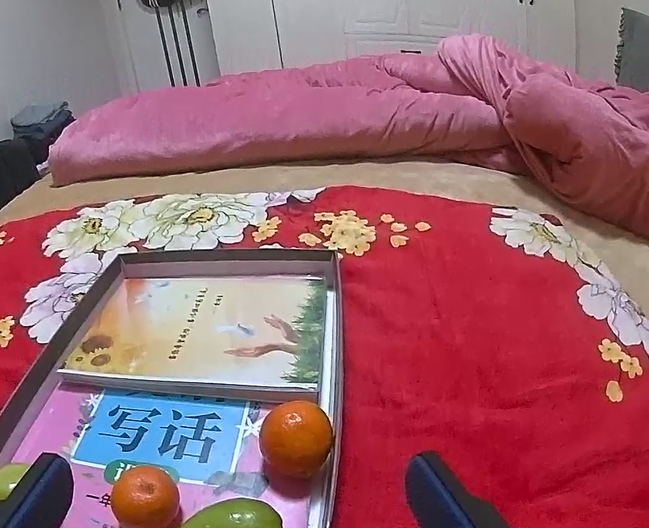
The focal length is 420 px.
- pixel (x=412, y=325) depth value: 32.7 centimeters
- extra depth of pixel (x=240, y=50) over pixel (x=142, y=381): 212.2 centimeters
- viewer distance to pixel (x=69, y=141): 74.4 centimeters
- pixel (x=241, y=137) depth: 70.7 centimeters
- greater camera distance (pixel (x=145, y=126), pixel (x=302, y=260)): pixel (x=145, y=126)
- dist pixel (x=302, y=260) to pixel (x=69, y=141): 67.9 centimeters
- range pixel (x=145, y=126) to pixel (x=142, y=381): 65.0 centimeters
